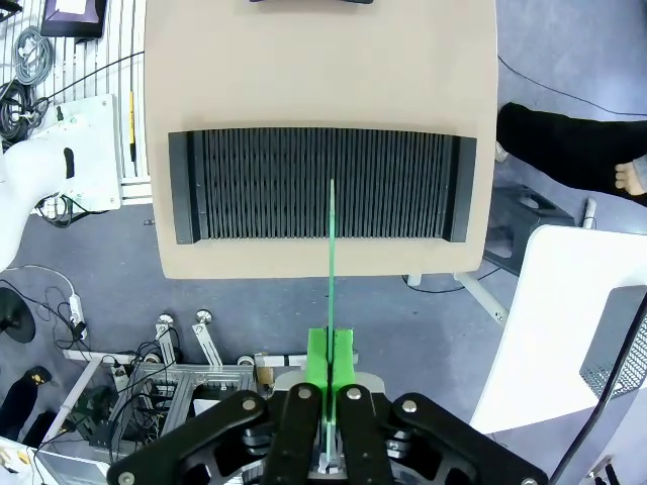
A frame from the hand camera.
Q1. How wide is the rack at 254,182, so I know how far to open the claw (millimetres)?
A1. Somewhere near 178 mm.

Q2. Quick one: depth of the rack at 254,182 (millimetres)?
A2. That's 560 mm.

